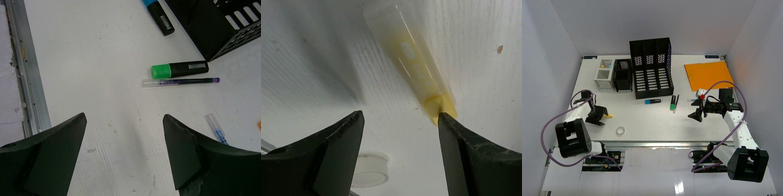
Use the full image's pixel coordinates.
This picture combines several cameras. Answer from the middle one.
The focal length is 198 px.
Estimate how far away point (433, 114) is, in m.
0.15
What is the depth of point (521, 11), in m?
0.12
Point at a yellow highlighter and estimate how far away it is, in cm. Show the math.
Location: (410, 66)
Edge pixels: (395, 66), (428, 49)
Span in the image = sqrt((428 - 395)^2 + (66 - 49)^2) = 37 px
Real span: about 2.3 cm
Depth = focal length * real span / span in the image = 198 * 2.3 / 37 = 12.3 cm
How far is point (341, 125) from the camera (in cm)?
10.8
